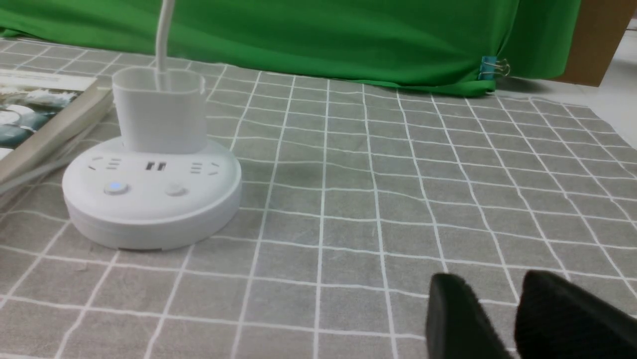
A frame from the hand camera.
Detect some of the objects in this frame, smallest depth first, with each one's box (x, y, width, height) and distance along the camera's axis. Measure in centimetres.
- white round electronic device: [62, 137, 179, 113]; 33.1 cm
- green cloth: [0, 0, 580, 96]; 65.0 cm
- blue binder clip: [478, 56, 33, 24]; 65.9 cm
- brown cardboard box: [554, 0, 83, 87]; 72.1 cm

